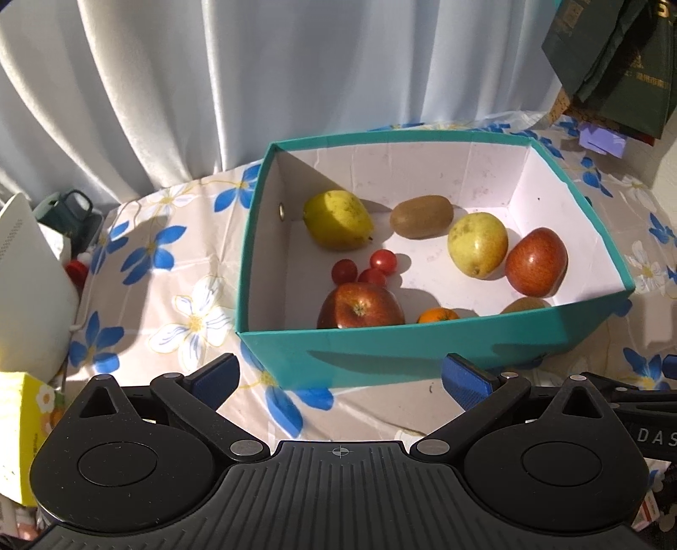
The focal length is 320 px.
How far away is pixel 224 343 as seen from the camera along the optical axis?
281 millimetres

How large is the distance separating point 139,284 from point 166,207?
0.140 m

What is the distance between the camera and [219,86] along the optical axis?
335mm

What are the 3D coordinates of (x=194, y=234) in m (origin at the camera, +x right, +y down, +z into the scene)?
(-0.186, -0.058, 0.376)

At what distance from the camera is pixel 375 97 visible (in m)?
0.451

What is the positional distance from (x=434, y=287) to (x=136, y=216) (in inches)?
17.18

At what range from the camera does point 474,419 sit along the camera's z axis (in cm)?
7.0

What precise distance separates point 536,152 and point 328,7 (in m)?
0.322

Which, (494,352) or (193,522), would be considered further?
(494,352)

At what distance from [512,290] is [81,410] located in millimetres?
343

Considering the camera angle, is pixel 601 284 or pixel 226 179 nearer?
pixel 601 284

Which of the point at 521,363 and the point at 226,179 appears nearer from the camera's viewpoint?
the point at 521,363

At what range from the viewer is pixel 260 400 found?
25.0 centimetres

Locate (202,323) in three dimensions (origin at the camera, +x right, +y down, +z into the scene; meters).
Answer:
(-0.138, 0.044, 0.297)

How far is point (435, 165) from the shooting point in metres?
0.317

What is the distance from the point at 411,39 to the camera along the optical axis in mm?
370

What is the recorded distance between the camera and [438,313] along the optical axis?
243 millimetres
